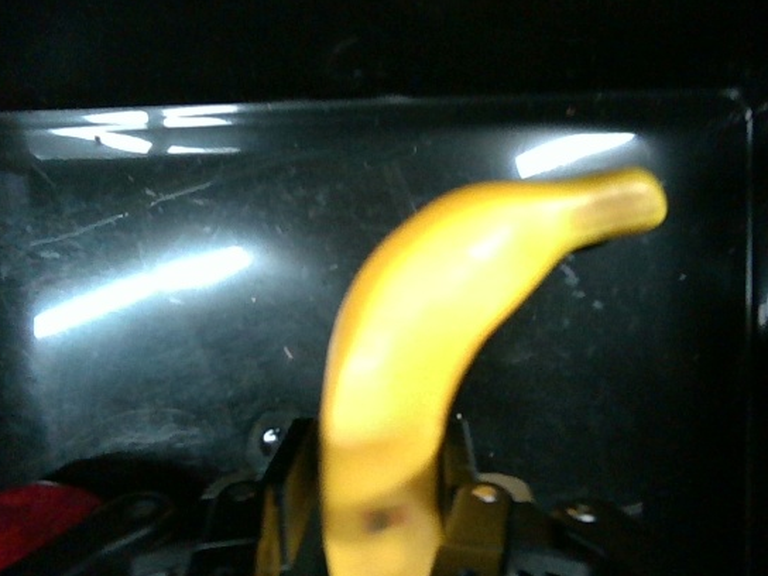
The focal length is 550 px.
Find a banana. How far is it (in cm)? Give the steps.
Position in the image: (445, 278)
Opposite edges: (323, 538), (551, 182)
Span in the image = sqrt((551 - 323)**2 + (538 - 182)**2) = 423 px
Real span ~ 10.7 cm
Distance from the camera = focal length * real span / span in the image = 550 * 10.7 / 423 = 13.9 cm
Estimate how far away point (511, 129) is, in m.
0.168
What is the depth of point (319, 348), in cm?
17.4
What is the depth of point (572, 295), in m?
0.169
